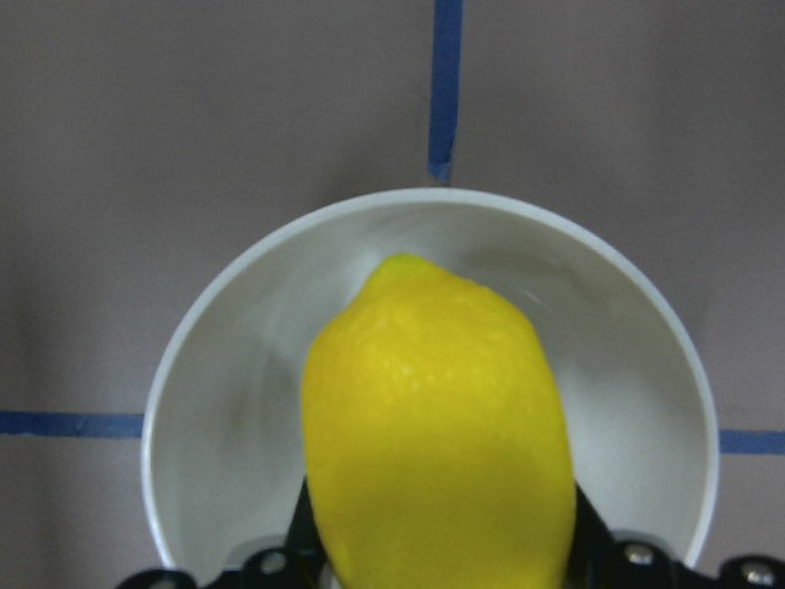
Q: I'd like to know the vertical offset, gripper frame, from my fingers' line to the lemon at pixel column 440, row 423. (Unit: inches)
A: 1.3 in up
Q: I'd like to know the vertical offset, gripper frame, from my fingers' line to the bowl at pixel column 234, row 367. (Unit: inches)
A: 1.3 in up
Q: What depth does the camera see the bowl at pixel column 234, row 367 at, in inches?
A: roughly 7.0 in
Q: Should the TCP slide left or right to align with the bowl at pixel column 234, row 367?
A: left
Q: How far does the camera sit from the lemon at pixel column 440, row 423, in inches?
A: roughly 4.8 in
